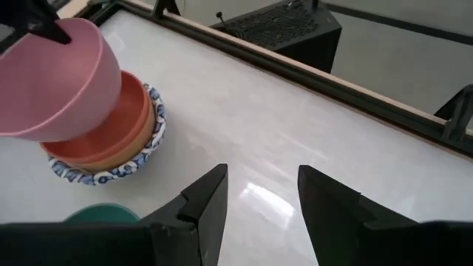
Is the dark green bowl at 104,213 left or right of the gripper, and by how much? Tell me briefly.
Answer:
Looks like 19.3cm left.
How far must the fingertips go to be at the black frame rail at 426,128? Tell me briefly.
Answer:
35.7cm.
